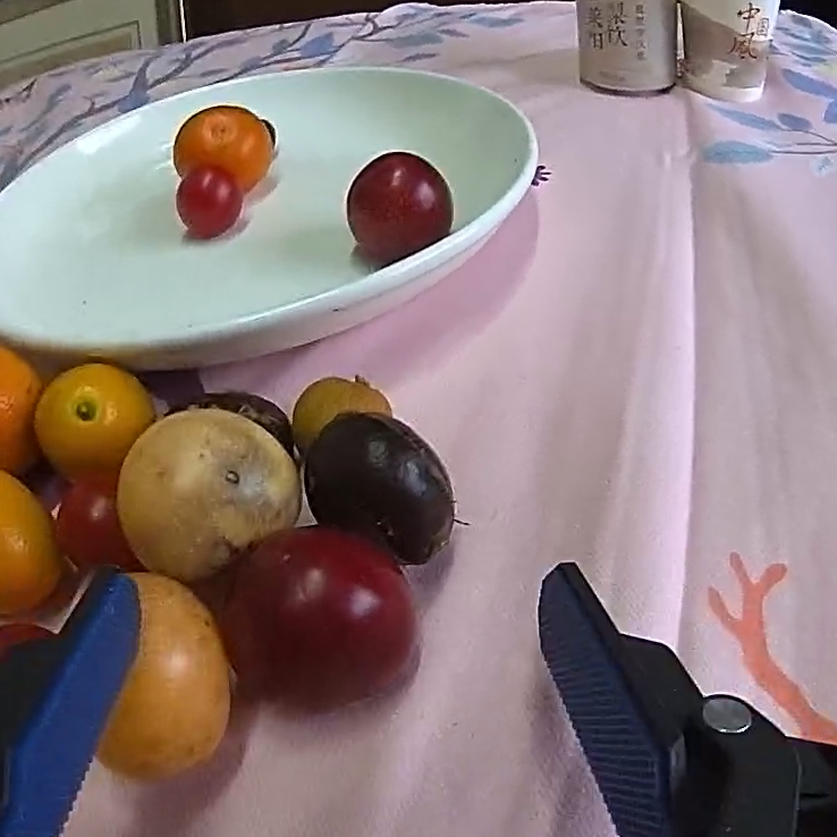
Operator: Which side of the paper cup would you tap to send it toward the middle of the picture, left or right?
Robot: Right.
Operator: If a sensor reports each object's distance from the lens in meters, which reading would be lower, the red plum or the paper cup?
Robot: The red plum.
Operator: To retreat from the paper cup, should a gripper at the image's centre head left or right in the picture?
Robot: Left.
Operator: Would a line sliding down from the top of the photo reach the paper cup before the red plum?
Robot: Yes.
